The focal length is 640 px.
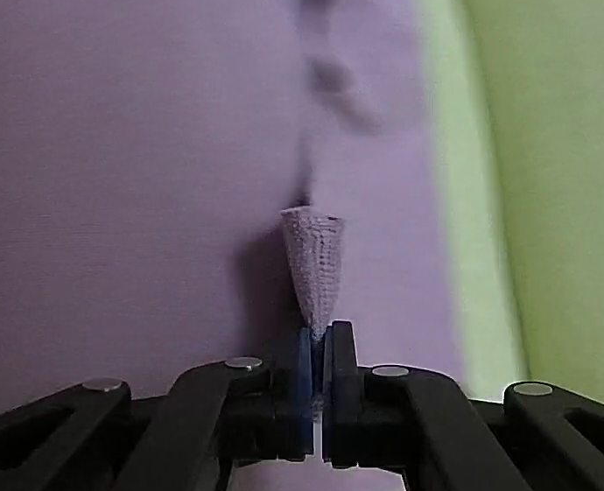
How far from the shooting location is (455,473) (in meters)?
0.07

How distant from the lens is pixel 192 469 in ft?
0.23

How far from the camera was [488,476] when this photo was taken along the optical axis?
6.7cm

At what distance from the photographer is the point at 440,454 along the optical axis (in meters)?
0.07

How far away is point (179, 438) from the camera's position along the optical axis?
0.08 m
